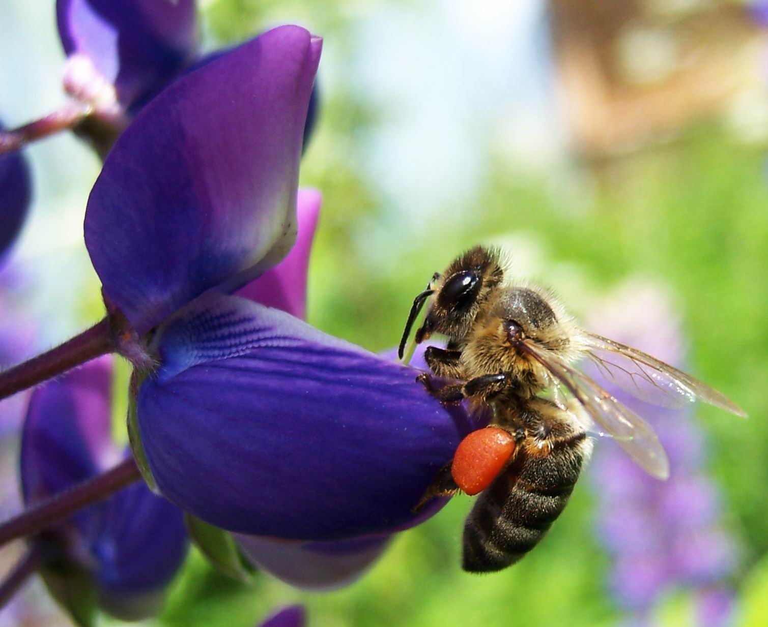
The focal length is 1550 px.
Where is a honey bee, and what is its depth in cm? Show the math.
Pixel: (531, 403)
Endpoints: (478, 246), (561, 510)
Span in pixels = √((561 − 478)² + (510 − 246)²) = 277 px
True span ≈ 1.1 cm
Distance from the camera = focal length × true span / span in pixels = 1550 × 1.1 / 277 = 6.2 cm
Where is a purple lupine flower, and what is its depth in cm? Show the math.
Pixel: (235, 352)
Endpoints: (173, 84), (323, 540)
Span in pixels = √((323 − 173)² + (540 − 84)²) = 480 px
True span ≈ 1.6 cm
Distance from the camera = focal length × true span / span in pixels = 1550 × 1.6 / 480 = 5.2 cm
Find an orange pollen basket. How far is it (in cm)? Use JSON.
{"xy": [481, 458], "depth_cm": 5.6}
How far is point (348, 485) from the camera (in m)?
0.052
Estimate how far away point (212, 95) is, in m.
0.052
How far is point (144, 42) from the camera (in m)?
0.066
